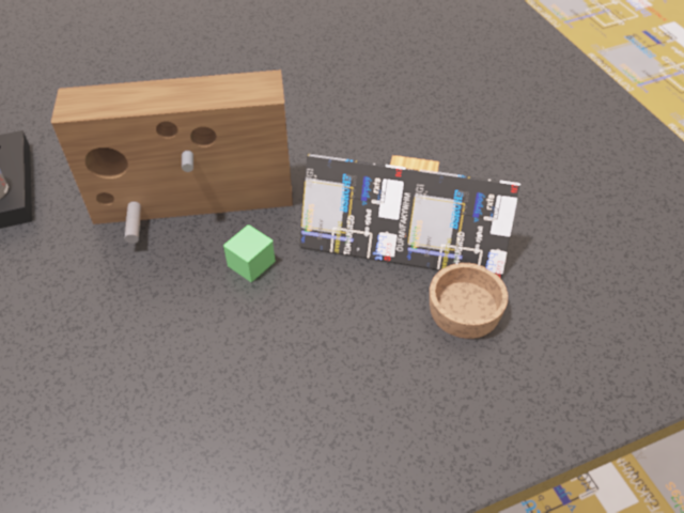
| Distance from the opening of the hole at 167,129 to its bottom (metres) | 0.015 |
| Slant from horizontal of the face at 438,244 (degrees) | 60 |
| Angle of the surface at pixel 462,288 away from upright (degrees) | 88 |
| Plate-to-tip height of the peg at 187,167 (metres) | 0.016 |
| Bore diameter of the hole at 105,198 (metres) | 0.016 |
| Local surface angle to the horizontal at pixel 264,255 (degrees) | 89 |
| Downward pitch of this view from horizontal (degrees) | 50 |
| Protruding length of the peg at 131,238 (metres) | 0.039 |
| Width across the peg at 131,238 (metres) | 0.012 |
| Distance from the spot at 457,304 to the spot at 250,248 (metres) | 0.179 |
